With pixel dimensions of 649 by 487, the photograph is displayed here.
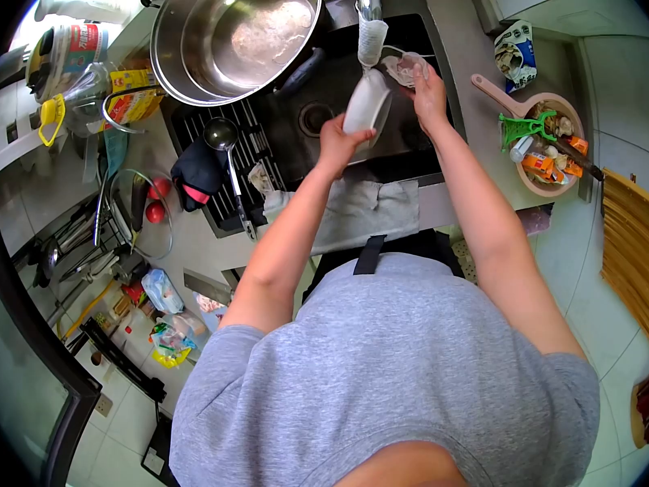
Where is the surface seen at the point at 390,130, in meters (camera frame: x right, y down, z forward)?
(0.213, -0.373, 0.742)

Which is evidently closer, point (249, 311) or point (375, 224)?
point (249, 311)

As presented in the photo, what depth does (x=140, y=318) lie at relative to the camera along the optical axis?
0.752 meters

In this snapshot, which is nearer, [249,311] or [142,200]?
[249,311]

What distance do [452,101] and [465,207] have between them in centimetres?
24.5

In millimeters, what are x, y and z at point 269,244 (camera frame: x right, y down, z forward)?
(-84, 2, 375)

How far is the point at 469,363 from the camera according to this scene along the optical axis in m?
0.165

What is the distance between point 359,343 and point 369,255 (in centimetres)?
20.5

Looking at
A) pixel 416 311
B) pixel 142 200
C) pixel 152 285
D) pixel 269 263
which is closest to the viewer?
pixel 416 311

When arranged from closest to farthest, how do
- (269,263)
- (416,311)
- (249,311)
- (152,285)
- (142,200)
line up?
1. (416,311)
2. (249,311)
3. (269,263)
4. (142,200)
5. (152,285)

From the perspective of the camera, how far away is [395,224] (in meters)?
0.545

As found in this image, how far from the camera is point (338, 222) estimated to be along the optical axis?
0.562m

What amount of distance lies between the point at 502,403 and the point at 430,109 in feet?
1.285

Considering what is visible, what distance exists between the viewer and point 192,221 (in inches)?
25.56

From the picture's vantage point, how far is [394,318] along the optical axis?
0.225m

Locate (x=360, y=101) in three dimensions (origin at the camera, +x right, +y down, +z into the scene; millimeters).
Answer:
(61, -250, 383)

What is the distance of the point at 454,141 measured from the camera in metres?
0.316

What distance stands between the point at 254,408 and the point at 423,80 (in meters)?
0.480

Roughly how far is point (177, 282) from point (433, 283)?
0.852m

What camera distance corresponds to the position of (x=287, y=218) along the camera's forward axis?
15.12 inches

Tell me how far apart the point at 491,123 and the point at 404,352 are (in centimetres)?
50.1

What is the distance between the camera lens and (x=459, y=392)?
0.507 feet

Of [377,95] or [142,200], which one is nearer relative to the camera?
[377,95]
